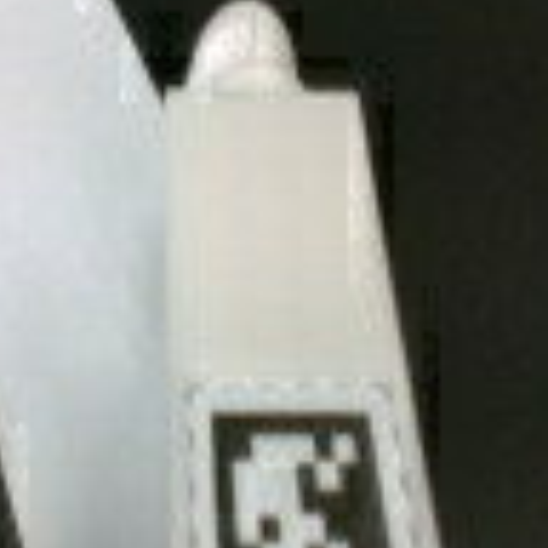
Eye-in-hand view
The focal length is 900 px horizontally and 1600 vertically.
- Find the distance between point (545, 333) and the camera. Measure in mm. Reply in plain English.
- 171 mm from the camera.
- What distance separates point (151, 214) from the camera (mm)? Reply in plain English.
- That's 178 mm.
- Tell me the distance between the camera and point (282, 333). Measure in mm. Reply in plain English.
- Approximately 119 mm.
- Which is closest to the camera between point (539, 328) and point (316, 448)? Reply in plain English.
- That would be point (316, 448).
